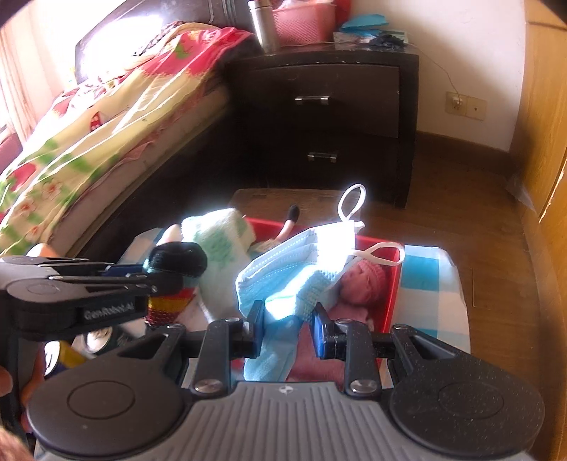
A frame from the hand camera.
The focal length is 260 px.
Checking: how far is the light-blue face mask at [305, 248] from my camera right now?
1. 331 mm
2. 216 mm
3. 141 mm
3. 141 mm
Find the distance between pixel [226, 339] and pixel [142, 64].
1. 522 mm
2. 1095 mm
2. 1095 mm
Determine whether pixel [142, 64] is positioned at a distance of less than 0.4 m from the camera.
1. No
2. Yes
1. No
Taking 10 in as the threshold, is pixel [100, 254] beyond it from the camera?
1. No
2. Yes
2. Yes
